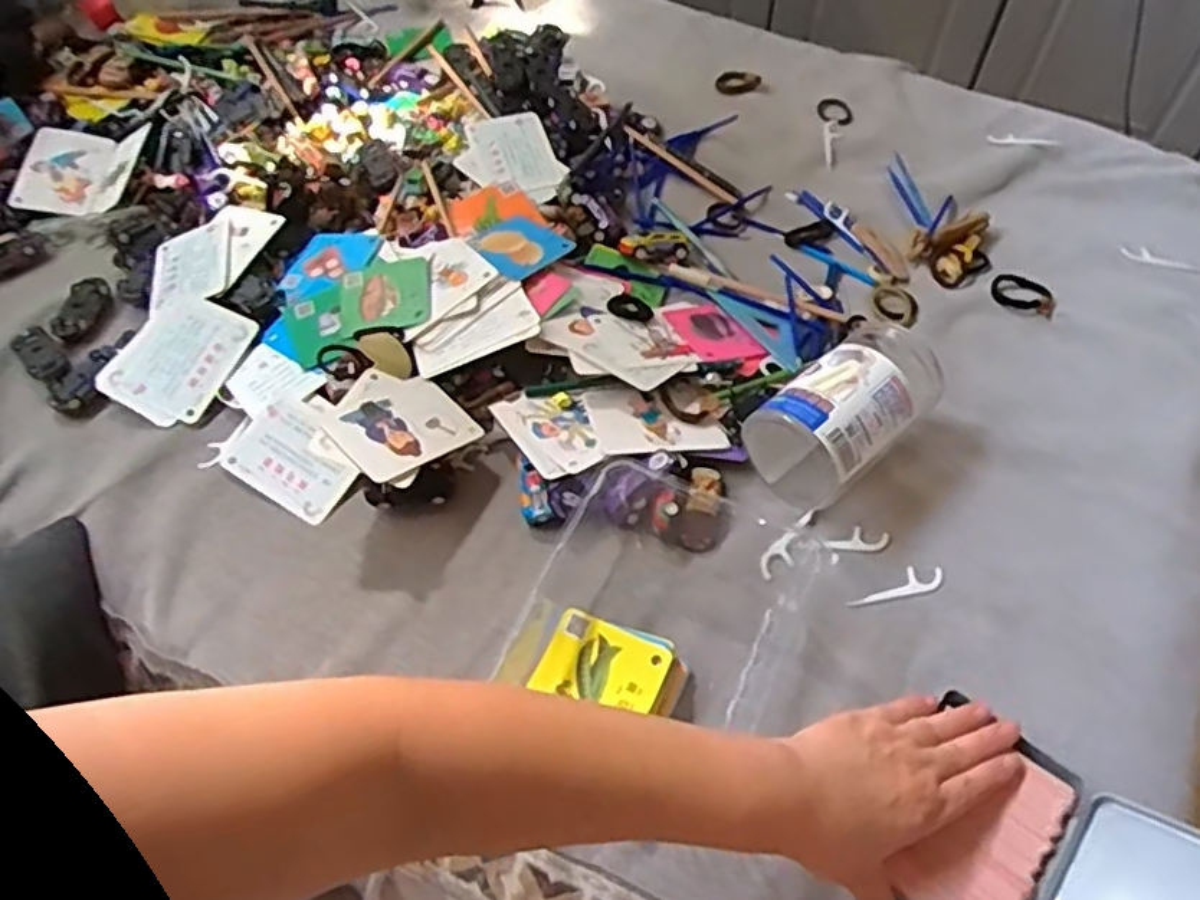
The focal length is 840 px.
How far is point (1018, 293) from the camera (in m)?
0.747
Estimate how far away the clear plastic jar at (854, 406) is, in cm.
62.4
